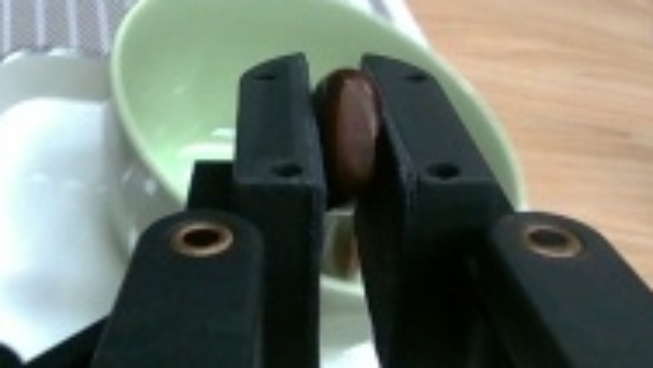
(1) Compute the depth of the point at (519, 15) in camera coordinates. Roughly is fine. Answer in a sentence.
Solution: The image puts the point at (519, 15) at a depth of 19 inches.
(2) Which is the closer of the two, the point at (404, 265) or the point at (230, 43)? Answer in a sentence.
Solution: Looking at the point at (404, 265) and the point at (230, 43), what sits nearer the lens is the point at (404, 265).
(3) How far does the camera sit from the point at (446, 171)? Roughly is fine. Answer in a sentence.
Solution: In this image, the depth of the point at (446, 171) is roughly 3 inches.
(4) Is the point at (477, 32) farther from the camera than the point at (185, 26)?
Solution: yes
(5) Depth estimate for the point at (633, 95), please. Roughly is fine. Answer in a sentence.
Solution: The camera sees the point at (633, 95) at a depth of 18 inches.
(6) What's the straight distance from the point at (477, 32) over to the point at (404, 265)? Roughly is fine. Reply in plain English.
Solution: Straight-line distance, the point at (477, 32) to the point at (404, 265): 15 inches.
